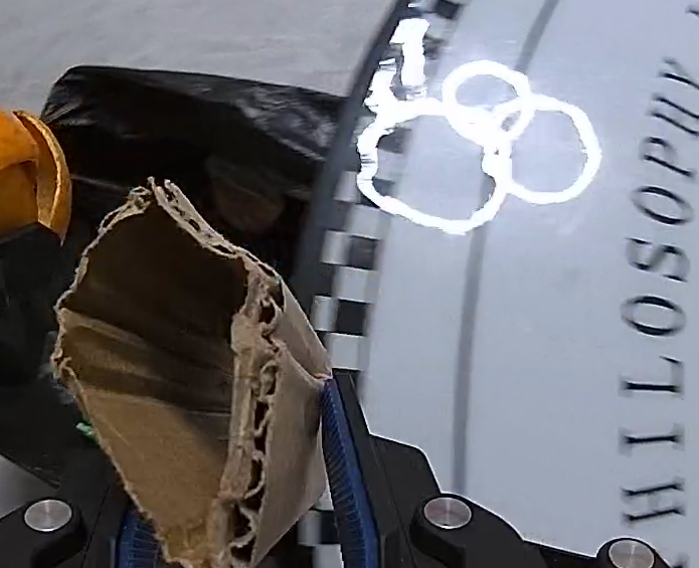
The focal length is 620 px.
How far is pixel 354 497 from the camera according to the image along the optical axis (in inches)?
3.44

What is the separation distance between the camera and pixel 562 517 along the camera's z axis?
0.190 metres

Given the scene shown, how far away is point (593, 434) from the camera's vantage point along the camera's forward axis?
0.646ft

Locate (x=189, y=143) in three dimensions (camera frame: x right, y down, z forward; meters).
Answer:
(-0.135, -0.120, 0.506)

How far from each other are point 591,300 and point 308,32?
66.0cm

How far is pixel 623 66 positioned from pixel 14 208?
0.238 meters

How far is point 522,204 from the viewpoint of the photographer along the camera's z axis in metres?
0.223

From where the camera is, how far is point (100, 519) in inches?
3.01

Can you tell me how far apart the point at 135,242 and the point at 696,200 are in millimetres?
216

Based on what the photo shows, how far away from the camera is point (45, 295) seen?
14.6cm

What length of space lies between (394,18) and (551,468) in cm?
19.1

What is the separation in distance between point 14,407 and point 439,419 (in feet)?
1.412

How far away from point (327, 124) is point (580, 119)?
0.271 meters

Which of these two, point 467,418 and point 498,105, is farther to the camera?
point 498,105

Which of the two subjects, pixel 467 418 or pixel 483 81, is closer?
pixel 467 418

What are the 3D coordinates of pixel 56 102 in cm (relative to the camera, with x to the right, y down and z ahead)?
(-26.5, -16.7, 50.4)

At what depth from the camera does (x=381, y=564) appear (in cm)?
7.5

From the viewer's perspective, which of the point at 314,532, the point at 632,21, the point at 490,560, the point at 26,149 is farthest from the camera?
the point at 632,21

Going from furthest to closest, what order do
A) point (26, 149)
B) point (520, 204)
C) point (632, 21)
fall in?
point (632, 21) → point (520, 204) → point (26, 149)

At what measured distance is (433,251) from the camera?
22.0cm

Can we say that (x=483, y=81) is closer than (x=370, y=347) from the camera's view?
No

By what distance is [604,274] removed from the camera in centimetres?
21.3

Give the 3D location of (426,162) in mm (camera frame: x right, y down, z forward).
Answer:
(30, -45, 230)
